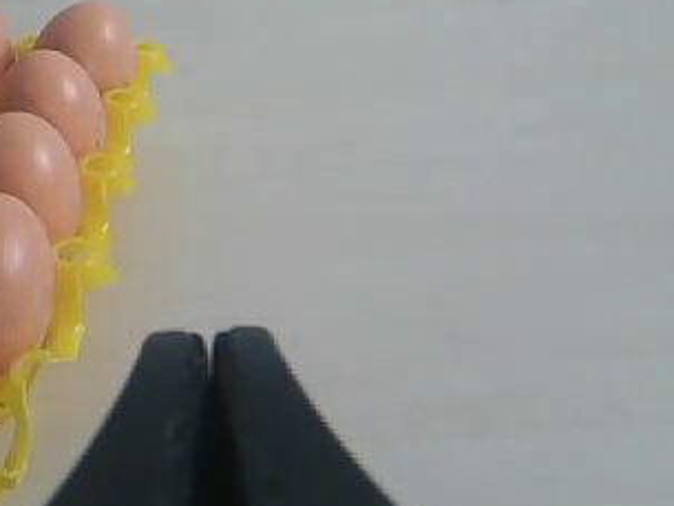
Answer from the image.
Looking through the camera, pixel 224,237 is about 16.7 inches away.
Relative to the camera, pixel 18,321 sits at a depth of 12.3 inches.
Seen from the camera, pixel 356,330 lies at a depth of 15.3 inches.
When pixel 215,445 and pixel 392,365 are compared by camera distance, the farther is pixel 392,365.
The camera sees pixel 370,78 at a depth of 20.4 inches.
In this image, the depth of pixel 186,186 is roughly 17.6 inches.
